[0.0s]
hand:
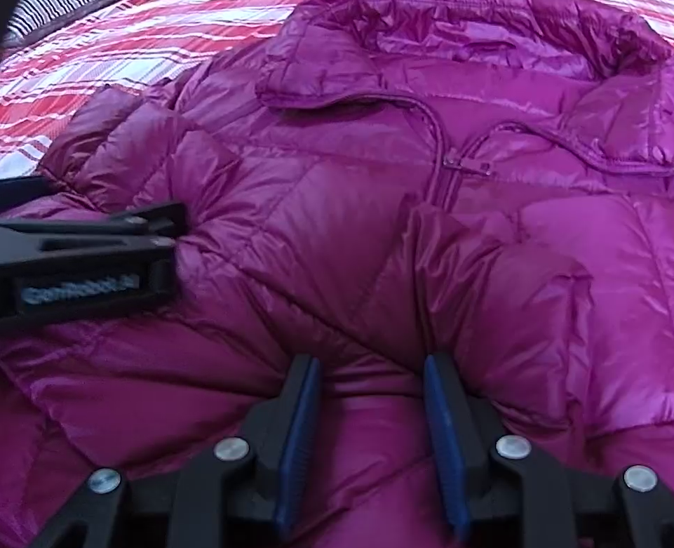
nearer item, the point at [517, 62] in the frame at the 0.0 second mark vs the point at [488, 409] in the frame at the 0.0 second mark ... the point at [488, 409] in the frame at the 0.0 second mark
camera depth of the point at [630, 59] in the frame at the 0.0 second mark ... 18.6 cm
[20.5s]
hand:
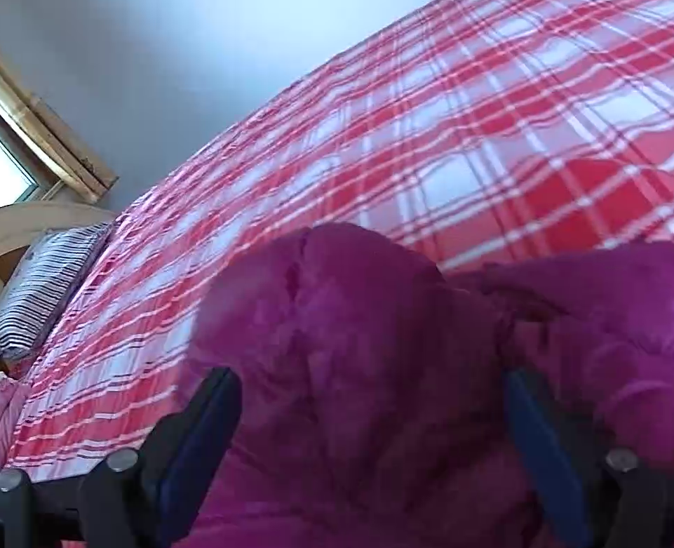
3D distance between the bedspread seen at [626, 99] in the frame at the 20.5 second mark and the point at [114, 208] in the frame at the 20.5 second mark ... 234.6 cm
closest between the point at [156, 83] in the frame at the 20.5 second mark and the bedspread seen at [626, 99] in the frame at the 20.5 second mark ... the bedspread seen at [626, 99] in the frame at the 20.5 second mark
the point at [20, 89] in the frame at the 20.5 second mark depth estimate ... 148.4 cm
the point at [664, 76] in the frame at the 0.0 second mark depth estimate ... 15.5 cm
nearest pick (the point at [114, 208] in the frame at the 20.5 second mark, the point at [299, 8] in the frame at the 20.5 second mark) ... the point at [299, 8] in the frame at the 20.5 second mark
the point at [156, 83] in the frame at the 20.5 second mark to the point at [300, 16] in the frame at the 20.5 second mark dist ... 86.8 cm
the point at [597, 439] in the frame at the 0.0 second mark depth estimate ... 9.4 cm
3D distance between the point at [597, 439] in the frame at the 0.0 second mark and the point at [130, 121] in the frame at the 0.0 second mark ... 22.5 cm
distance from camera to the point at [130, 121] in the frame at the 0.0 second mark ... 18.3 cm
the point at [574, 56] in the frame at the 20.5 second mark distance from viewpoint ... 37.1 cm
